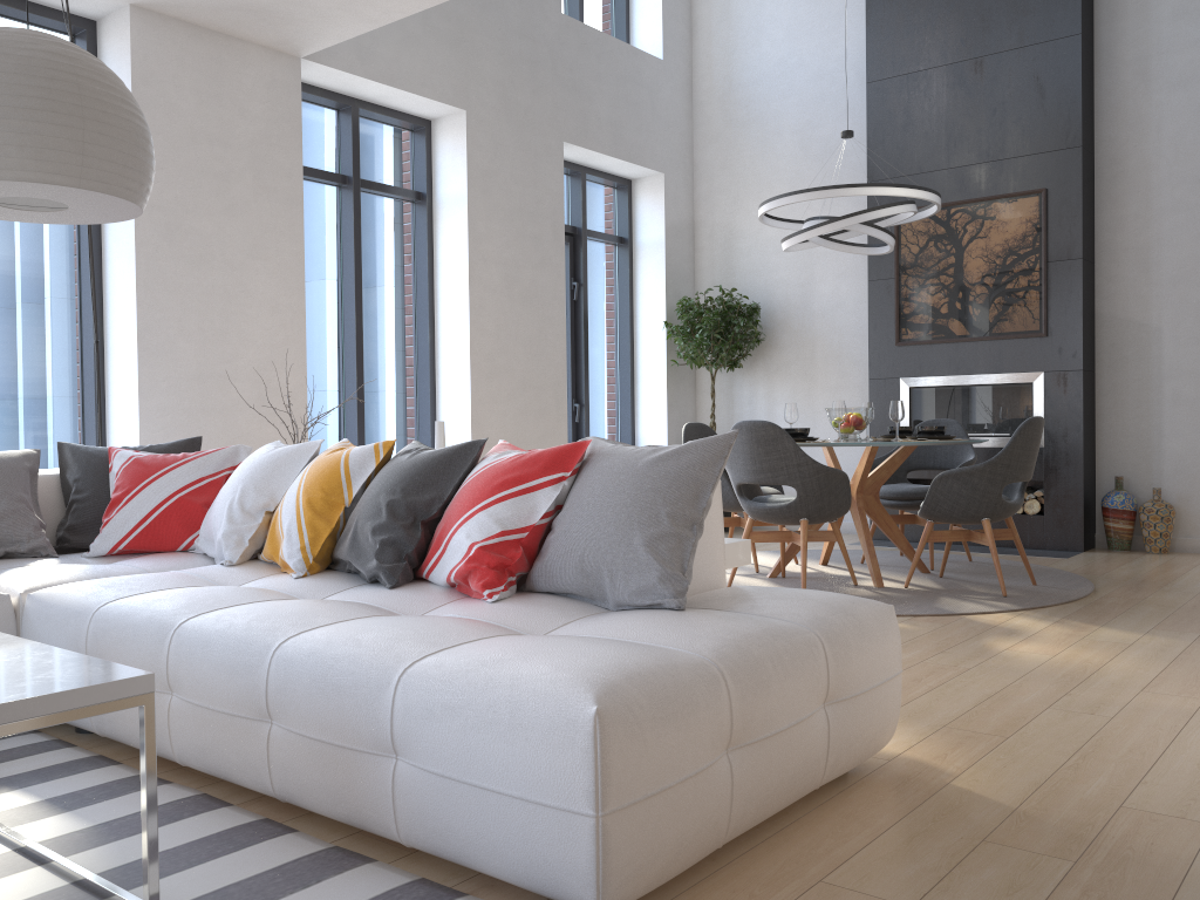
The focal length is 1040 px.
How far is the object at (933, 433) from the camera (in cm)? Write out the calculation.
Edges: (910, 436), (962, 437)
Actual size: about 27.6 cm
Apparent size = sqrt((962 - 910)^2 + (437 - 436)^2) = 52 px
Depth = focal length * actual size / apparent size = 1040 * 27.6 / 52 = 552.0 cm
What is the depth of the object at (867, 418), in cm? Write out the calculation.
Edges: (869, 401), (867, 440)
Actual size: about 22.6 cm
Apparent size = sqrt((869 - 867)^2 + (440 - 401)^2) = 39 px
Depth = focal length * actual size / apparent size = 1040 * 22.6 / 39 = 602.7 cm
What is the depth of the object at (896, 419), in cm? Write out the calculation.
Edges: (900, 400), (896, 439)
Actual size: about 21.6 cm
Apparent size = sqrt((900 - 896)^2 + (439 - 400)^2) = 39 px
Depth = focal length * actual size / apparent size = 1040 * 21.6 / 39 = 576.0 cm
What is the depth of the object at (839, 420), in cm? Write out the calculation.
Edges: (834, 402), (850, 434)
Actual size: about 19.4 cm
Apparent size = sqrt((850 - 834)^2 + (434 - 402)^2) = 36 px
Depth = focal length * actual size / apparent size = 1040 * 19.4 / 36 = 560.4 cm
